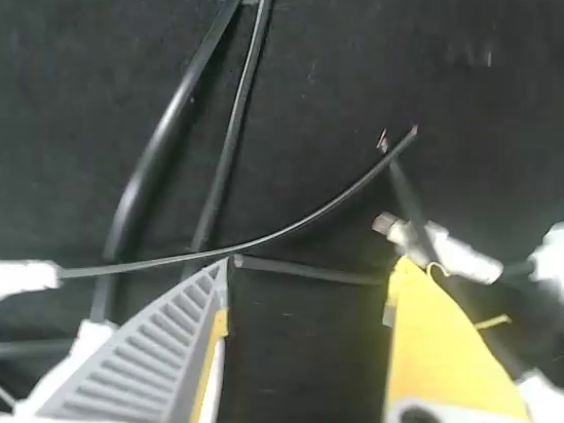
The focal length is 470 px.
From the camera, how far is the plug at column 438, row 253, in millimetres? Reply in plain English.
In this image, the depth of the plug at column 438, row 253 is roughly 178mm.

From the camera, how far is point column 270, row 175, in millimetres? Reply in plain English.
In this image, the depth of point column 270, row 175 is roughly 168mm.

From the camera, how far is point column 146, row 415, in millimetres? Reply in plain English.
In this image, the depth of point column 146, row 415 is roughly 80mm.

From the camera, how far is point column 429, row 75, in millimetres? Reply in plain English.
In this image, the depth of point column 429, row 75 is roughly 173mm.

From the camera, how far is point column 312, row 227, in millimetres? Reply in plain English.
In this image, the depth of point column 312, row 227 is roughly 174mm.

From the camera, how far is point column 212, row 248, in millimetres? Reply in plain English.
In this image, the depth of point column 212, row 248 is roughly 168mm.

